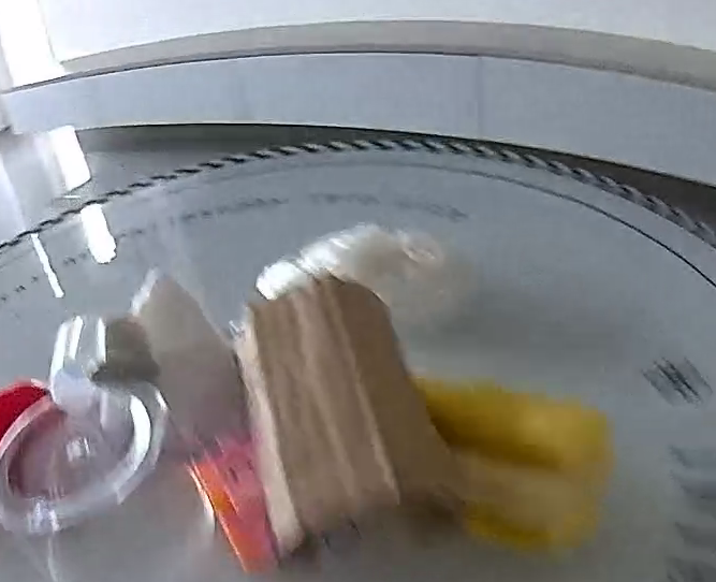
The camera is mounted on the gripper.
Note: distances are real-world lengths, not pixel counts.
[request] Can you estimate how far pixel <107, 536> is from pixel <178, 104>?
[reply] 169.2 cm
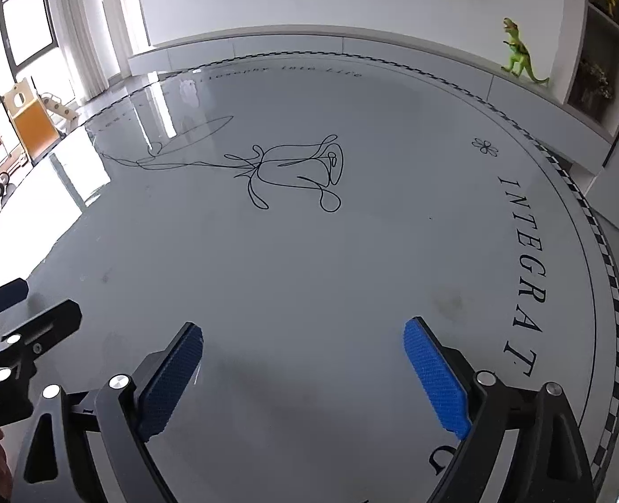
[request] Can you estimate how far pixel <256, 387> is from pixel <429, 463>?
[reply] 8.5 cm
